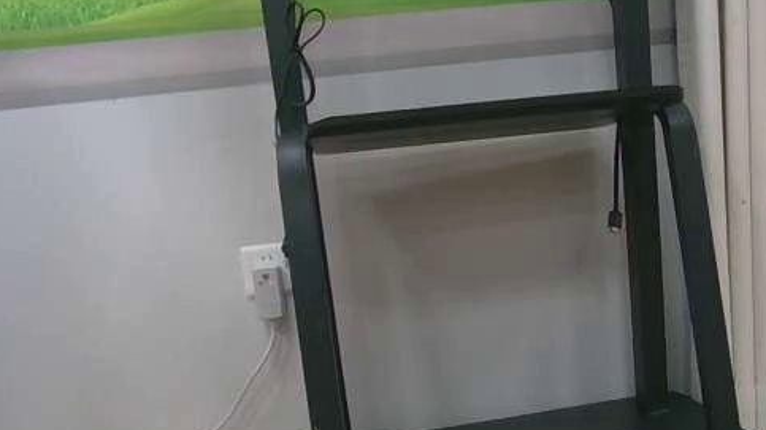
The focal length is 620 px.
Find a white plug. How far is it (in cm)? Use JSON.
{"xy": [262, 261], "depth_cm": 103.4}
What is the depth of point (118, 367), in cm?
105.0
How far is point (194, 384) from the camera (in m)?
1.068
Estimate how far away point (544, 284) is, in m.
1.102
